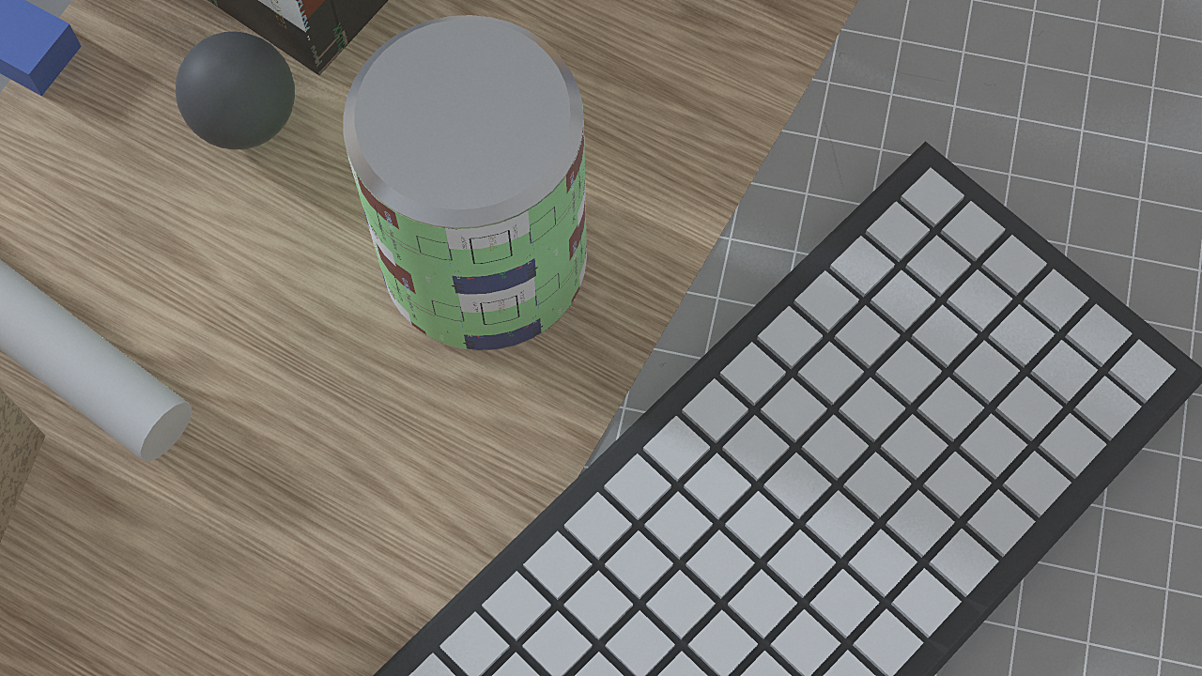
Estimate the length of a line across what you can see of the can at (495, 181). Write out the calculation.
Physical size ≈ 7.1 cm
Edge pixels: (356, 186), (584, 179)
Size in the image = √((584 - 356)² + (186 - 179)²) = 228 px
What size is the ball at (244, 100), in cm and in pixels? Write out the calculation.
Physical size ≈ 4.2 cm
Edge pixels: (192, 48), (277, 133)
Size in the image = √((277 - 192)² + (133 - 48)²) = 120 px
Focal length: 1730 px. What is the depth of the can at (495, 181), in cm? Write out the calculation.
Distance = focal length × physical size / size in the image = 1730 × 7.1 / 228 = 53.9 cm
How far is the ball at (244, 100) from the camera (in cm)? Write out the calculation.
Distance = focal length × physical size / size in the image = 1730 × 4.2 / 120 = 60.5 cm
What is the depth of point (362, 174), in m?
0.524
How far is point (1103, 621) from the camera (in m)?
0.582
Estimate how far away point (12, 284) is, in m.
0.602
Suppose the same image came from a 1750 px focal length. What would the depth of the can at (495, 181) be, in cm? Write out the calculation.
Distance = focal length × physical size / size in the image = 1750 × 7.1 / 228 = 54.5 cm
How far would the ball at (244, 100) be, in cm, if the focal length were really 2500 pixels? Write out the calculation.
Distance = focal length × physical size / size in the image = 2500 × 4.2 / 120 = 87.5 cm
